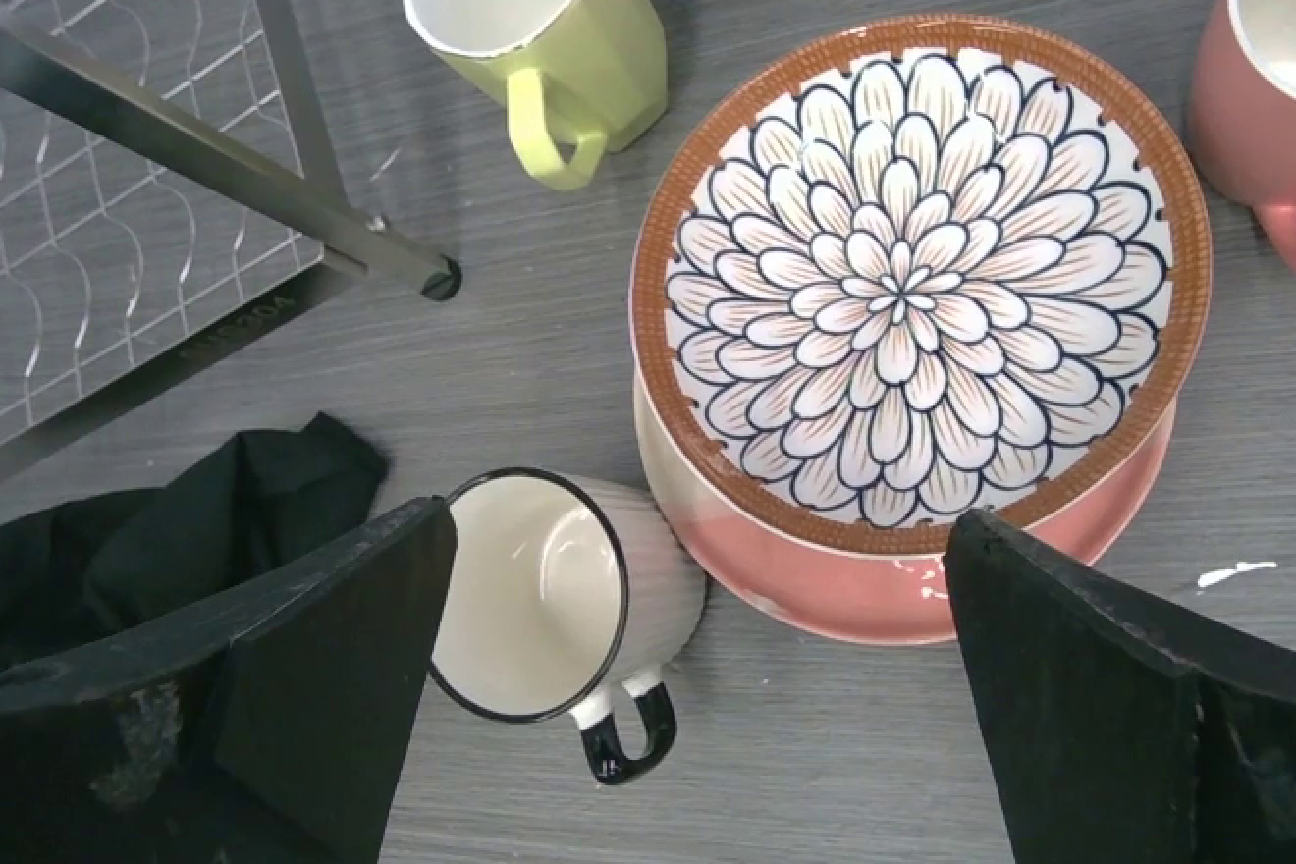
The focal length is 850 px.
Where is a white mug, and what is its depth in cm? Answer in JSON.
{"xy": [574, 601], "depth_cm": 34.7}
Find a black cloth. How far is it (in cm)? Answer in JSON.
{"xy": [101, 562], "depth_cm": 40.8}
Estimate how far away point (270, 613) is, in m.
0.09
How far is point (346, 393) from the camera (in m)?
0.45
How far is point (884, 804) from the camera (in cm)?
34.2
